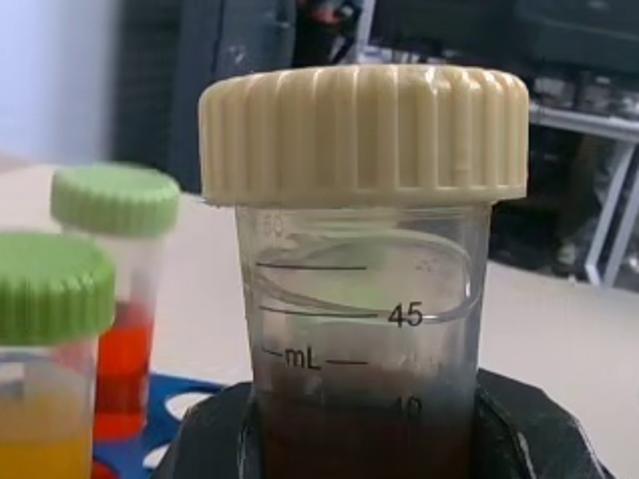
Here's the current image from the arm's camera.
**Question:** Quick one: depth of the dark brown test tube located at <358, 453>, in inches? Round it.
**Answer:** 3in

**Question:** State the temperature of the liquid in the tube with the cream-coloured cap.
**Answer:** I can't tell the liquid's temperature from a photo.

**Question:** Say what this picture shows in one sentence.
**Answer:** A black gripper holds a cream-capped plastic tube of dark liquid, with two green-capped tubes of coloured liquid standing to the left.

**Question:** How far does the spot at <224, 115> lie from the point of view of this shot, in inches? Round it.
**Answer:** 3in

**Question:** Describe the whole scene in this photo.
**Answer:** A clear plastic tube with a ridged cream-coloured cap and dark liquid inside is held up close between black gripper fingers. To its left are two green-capped tubes, one with orange-yellow liquid and one with red liquid, near a blue rack with holes on a pale tabletop. The background is blurry, with dark equipment and metal frame parts.

